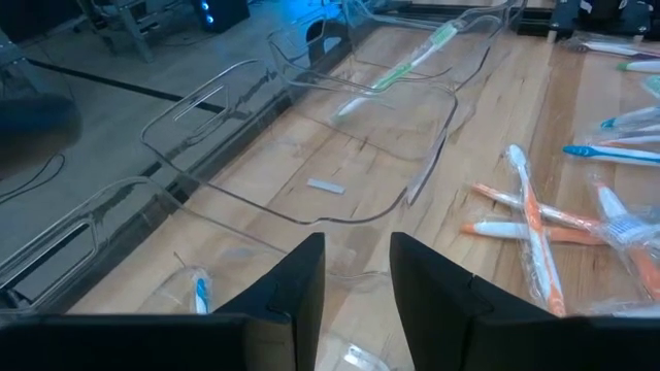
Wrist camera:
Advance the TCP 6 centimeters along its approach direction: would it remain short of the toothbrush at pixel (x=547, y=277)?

yep

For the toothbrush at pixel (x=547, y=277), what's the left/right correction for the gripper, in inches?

right: 6.1 inches

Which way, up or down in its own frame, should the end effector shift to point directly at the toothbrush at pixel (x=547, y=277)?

down

